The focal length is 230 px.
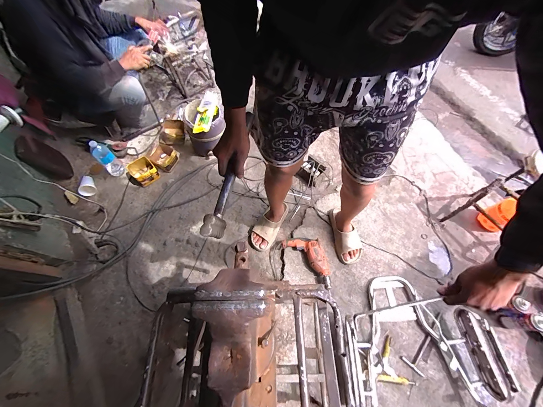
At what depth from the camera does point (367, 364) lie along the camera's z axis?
3.165ft

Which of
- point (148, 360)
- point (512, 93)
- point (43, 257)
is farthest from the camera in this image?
point (512, 93)

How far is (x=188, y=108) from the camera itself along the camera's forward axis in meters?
1.241

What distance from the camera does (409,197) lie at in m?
1.369

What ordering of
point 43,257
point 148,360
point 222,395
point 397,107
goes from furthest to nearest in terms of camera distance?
point 43,257 → point 148,360 → point 397,107 → point 222,395

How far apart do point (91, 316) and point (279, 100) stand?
1202 mm

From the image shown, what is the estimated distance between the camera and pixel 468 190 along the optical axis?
1378 millimetres

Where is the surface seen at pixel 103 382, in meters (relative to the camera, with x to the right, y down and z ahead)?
(-0.662, 0.704, 0.913)

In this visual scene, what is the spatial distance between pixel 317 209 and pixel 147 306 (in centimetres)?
97.0

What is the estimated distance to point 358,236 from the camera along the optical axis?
1.203 m

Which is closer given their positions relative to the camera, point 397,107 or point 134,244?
point 397,107

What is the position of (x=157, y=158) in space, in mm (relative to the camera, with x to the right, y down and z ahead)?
(-671, -264, 1374)

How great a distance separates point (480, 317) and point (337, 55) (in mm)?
1131

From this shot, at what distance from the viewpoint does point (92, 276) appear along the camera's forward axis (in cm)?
108.4

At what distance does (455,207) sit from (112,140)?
2.092 meters

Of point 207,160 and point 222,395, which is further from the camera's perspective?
point 207,160

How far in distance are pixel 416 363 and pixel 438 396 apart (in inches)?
5.26

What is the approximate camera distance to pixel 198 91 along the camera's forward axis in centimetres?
166.4

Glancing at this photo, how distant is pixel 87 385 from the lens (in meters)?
0.900

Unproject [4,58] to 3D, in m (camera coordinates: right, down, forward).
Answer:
(-1.545, -0.842, 1.348)

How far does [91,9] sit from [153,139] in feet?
2.076

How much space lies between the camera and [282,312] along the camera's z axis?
2.888 ft
